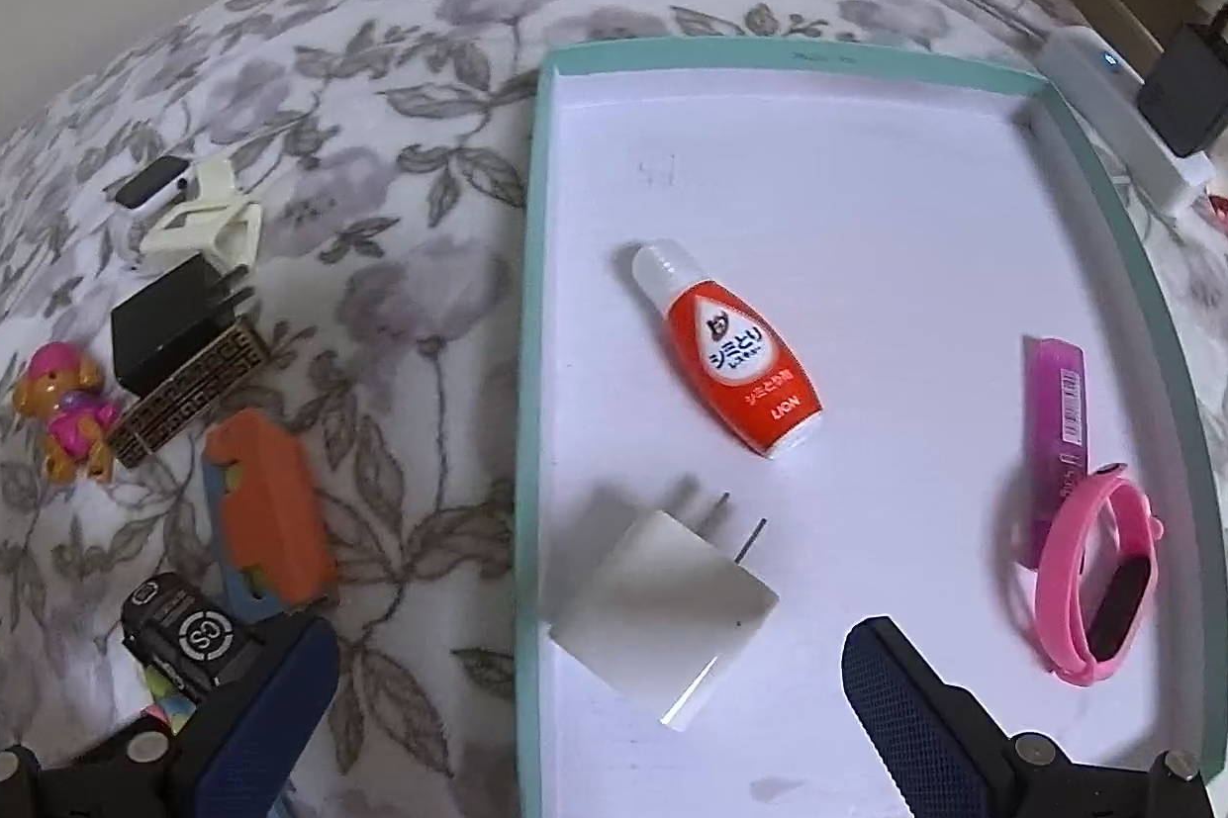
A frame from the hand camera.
the orange glue bottle at pixel column 742, row 370 breadth: 0.03m.
the orange glue bottle at pixel column 742, row 370 range from camera: 0.16m.
